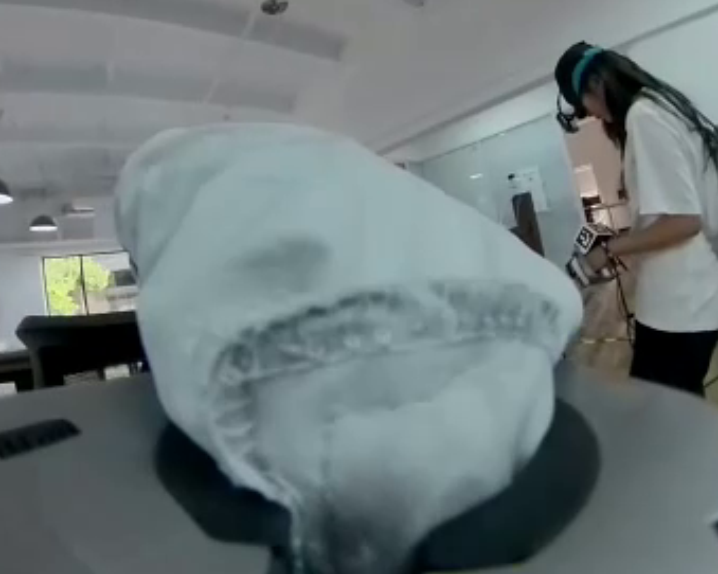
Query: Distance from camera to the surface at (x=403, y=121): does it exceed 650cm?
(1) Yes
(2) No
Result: 2
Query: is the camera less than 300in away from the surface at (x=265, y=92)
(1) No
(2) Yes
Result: 2
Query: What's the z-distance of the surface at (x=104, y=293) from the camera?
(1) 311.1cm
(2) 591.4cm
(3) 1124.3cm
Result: 2
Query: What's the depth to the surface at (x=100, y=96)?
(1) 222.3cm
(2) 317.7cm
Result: 2
